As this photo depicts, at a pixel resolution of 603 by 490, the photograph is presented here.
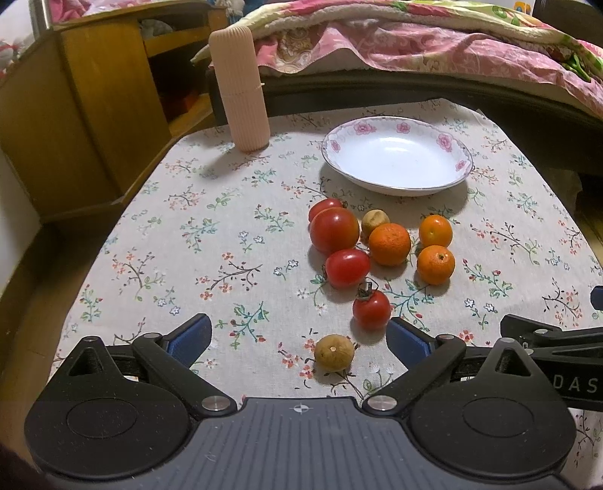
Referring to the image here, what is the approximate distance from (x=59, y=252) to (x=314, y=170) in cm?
92.0

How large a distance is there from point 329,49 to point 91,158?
590 mm

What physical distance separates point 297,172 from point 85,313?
29.0 cm

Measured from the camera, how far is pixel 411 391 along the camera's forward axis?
0.063 m

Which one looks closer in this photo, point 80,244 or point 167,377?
point 167,377

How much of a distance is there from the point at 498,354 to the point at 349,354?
0.106m

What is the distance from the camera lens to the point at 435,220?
21.4 cm

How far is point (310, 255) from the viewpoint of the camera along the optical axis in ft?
0.803

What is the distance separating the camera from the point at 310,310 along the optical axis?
209 mm

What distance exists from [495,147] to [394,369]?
14.55 inches

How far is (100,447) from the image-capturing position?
0.117 feet

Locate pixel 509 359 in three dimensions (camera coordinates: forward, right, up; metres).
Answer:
(0.070, 0.070, -0.035)

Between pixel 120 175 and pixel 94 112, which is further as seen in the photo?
pixel 120 175

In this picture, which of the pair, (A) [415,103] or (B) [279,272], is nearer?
(B) [279,272]

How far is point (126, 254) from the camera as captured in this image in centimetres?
26.8

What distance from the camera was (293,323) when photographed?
0.666ft

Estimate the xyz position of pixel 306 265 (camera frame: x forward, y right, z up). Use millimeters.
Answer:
(238, 6, -10)

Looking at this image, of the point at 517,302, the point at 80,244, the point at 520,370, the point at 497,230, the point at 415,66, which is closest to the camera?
the point at 520,370

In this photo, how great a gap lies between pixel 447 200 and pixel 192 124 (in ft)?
3.124

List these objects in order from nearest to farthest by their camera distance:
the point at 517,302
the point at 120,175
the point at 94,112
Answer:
the point at 517,302 → the point at 94,112 → the point at 120,175

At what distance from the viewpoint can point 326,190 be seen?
304 mm

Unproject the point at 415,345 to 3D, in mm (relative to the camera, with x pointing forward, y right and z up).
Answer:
(101, 46, -36)

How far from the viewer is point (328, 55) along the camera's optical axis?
351mm
